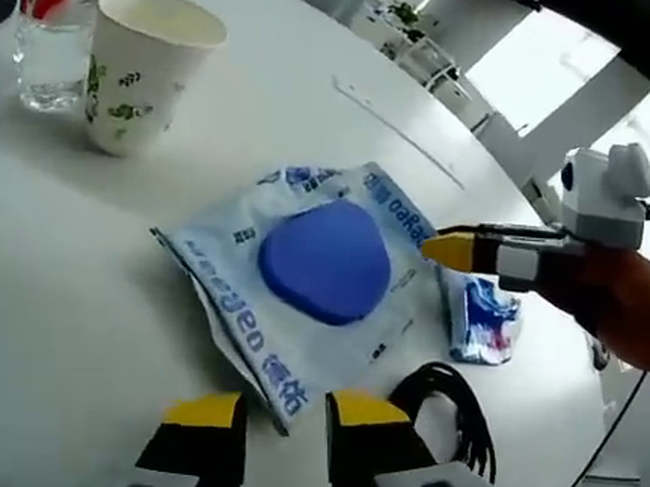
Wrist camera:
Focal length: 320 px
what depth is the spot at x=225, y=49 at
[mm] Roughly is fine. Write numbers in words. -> two hundred eighty-four millimetres
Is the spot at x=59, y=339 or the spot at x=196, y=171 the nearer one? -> the spot at x=59, y=339
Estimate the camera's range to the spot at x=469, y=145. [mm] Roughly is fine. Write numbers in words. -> eight hundred fifty-two millimetres
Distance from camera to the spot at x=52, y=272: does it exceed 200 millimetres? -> no
